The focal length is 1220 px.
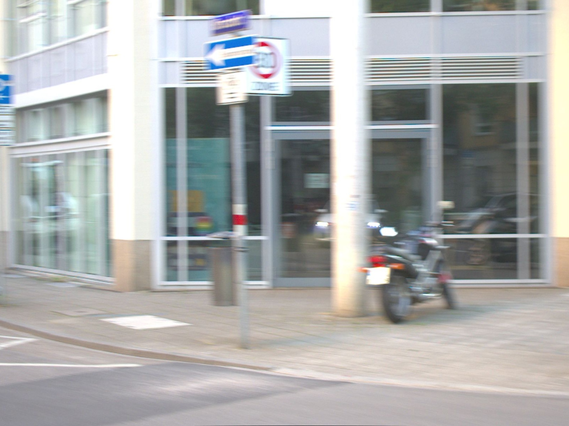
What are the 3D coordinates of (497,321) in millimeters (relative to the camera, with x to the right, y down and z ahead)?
(2549, 1291, 14543)

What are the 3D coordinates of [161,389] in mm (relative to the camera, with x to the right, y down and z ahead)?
(-1011, 1437, 9995)

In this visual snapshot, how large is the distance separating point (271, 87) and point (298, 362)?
274 cm

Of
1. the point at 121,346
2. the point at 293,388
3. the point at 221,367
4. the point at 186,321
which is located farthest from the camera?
the point at 186,321

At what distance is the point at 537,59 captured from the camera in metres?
17.6

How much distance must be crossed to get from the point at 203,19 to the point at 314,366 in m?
10.9

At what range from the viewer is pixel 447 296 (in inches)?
588

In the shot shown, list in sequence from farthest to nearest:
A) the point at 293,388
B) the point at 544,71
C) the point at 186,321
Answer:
the point at 544,71 → the point at 186,321 → the point at 293,388

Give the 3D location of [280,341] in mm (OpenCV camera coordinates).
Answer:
(-48, 1358, 12925)

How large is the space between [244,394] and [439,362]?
254cm

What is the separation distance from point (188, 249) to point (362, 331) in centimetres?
495

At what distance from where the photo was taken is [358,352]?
12233mm

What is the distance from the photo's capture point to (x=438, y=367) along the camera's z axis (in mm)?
11320

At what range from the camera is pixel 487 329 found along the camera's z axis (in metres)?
13.9

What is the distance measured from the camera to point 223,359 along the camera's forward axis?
38.9 ft

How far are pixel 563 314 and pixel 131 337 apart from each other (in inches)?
213

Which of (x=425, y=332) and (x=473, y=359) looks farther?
(x=425, y=332)

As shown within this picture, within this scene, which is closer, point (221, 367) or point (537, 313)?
point (221, 367)

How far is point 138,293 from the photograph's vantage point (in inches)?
712

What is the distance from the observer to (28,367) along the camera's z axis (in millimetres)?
11381

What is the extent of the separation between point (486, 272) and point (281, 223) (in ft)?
10.4

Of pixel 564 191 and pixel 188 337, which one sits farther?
pixel 564 191

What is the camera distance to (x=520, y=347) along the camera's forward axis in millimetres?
12538
